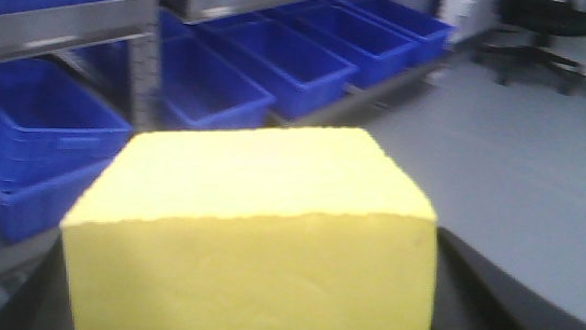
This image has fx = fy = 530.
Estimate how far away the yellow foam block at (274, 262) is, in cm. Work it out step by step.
True span ~ 5.9 cm
Edges: (65, 262), (436, 262)
Span in pixels = 436 - 65 = 371 px
Depth = focal length * true span / span in pixels = 530 * 5.9 / 371 = 8.4 cm
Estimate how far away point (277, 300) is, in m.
0.084
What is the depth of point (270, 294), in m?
0.084
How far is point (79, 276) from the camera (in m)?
0.081
